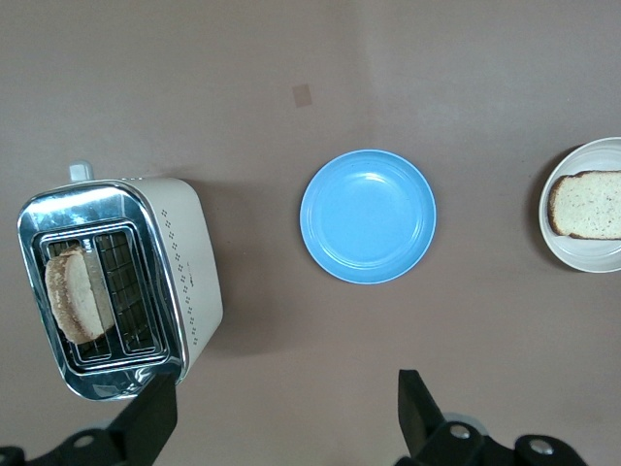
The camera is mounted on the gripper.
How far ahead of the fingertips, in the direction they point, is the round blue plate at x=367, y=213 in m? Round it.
0.41 meters
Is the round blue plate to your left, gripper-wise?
No
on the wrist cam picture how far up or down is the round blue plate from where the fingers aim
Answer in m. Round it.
Up: 0.06 meters
